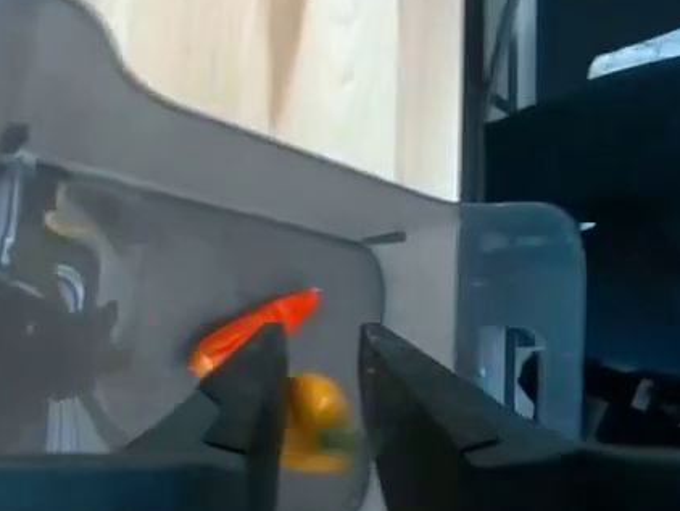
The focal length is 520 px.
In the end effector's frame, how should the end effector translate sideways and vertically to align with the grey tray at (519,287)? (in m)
right 0.08 m, down 0.02 m

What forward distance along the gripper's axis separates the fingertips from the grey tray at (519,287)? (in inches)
3 in

